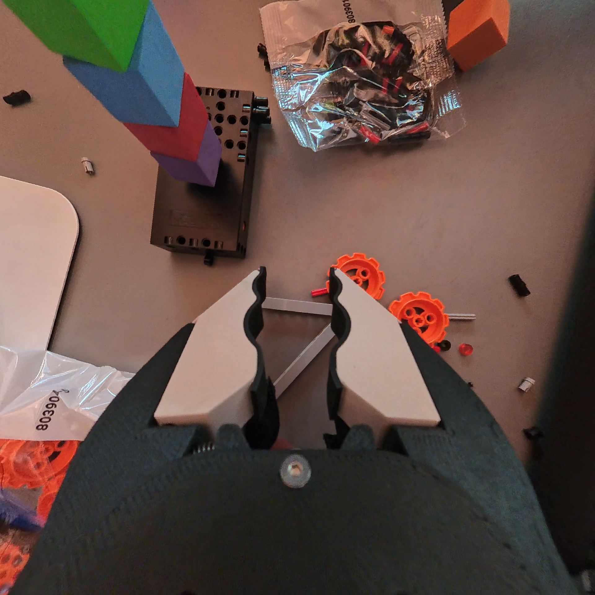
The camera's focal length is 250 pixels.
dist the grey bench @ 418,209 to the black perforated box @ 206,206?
Straight line: 148 mm.
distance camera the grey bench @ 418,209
181 mm from the camera.
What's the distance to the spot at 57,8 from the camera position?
The camera is 62 mm from the spot at 57,8.
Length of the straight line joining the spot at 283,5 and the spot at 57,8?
Roughly 189 mm.
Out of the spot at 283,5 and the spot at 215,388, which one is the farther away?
The spot at 283,5, it's more distant.
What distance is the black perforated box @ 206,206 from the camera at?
That's 159 mm.
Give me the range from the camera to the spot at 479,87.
Roughly 181 mm from the viewpoint.
